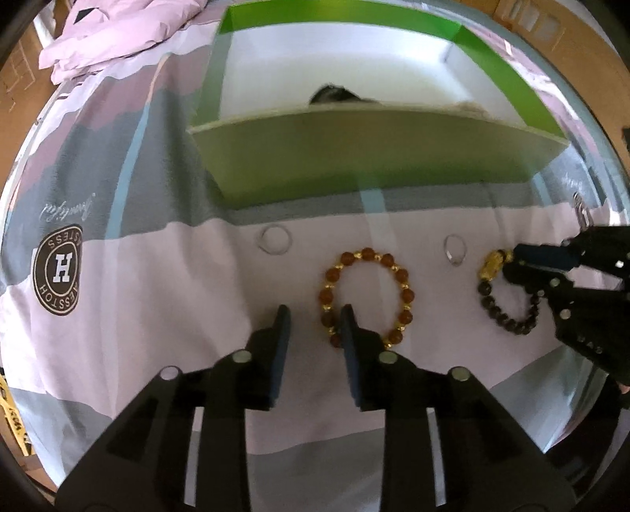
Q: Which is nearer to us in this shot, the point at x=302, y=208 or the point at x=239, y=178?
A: the point at x=239, y=178
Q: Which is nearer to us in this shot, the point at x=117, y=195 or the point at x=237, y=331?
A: the point at x=237, y=331
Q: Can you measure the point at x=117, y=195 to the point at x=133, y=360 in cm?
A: 12.9cm
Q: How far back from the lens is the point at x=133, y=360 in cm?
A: 11.2cm
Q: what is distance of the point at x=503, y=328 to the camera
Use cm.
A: 12.9cm
